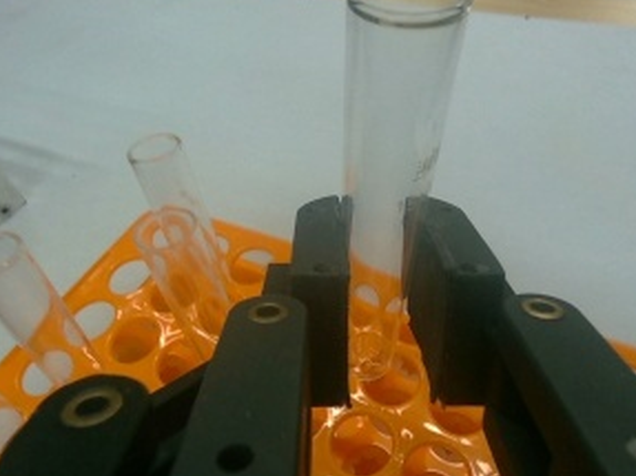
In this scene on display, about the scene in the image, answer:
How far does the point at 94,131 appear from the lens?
1.172 ft

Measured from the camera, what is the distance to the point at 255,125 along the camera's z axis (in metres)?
0.335

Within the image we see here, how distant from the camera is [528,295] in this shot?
0.076m

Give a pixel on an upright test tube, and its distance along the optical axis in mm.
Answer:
(397,122), 73 mm

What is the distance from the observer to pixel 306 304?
7.9 cm

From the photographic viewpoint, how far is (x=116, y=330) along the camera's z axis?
177mm

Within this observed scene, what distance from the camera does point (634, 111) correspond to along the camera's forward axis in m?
0.293

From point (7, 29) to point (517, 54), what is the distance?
1.614 ft

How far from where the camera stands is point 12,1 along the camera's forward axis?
554 mm

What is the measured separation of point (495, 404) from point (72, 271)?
25.1 centimetres

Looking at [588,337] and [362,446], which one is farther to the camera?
[362,446]

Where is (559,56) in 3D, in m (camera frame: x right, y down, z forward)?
(0.177, -0.133, 0.345)

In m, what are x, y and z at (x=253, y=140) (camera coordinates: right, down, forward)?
(-0.042, -0.065, 0.324)

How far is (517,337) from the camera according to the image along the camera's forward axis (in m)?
0.067

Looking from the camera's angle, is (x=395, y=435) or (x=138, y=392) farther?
(x=395, y=435)

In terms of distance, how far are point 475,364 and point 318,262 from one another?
0.032 meters

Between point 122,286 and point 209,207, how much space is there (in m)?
0.098

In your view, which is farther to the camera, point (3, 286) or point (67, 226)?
point (67, 226)
